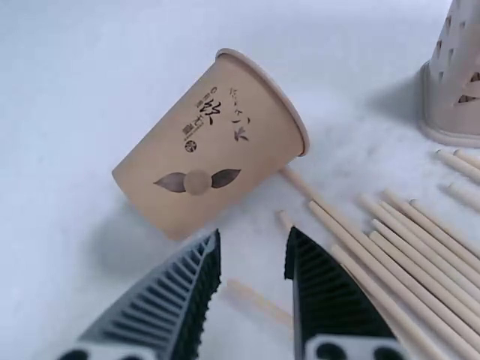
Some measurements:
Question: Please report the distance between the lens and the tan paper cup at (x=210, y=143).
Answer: 14.1 centimetres

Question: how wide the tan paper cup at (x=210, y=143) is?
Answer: 5.2 centimetres

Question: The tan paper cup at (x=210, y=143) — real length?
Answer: 7.7 centimetres

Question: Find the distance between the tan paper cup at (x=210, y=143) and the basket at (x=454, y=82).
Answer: 11.3 centimetres

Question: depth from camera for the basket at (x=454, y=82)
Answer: 15.3 centimetres

